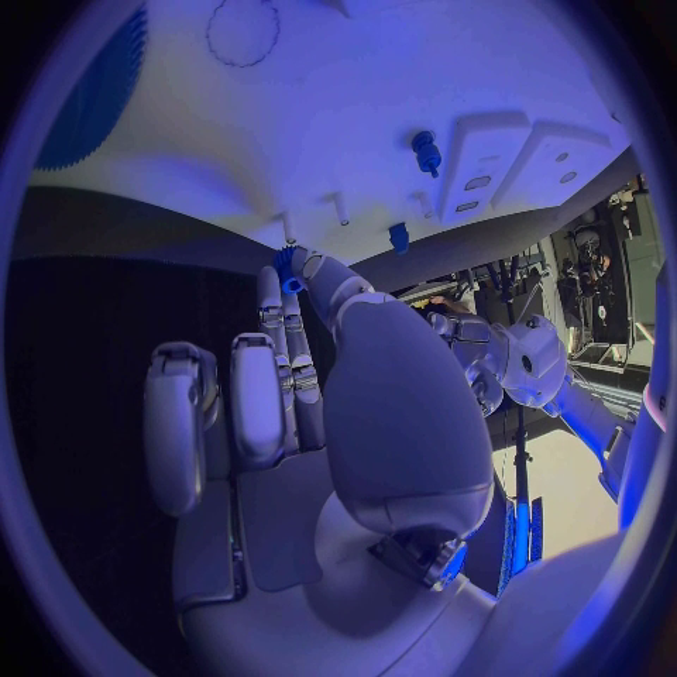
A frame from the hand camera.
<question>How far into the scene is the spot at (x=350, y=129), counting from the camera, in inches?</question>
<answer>Approximately 2.9 inches.</answer>
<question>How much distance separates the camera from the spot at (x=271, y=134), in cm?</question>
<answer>Approximately 6.6 centimetres.</answer>
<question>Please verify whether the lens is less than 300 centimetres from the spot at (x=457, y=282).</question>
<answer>Yes.</answer>
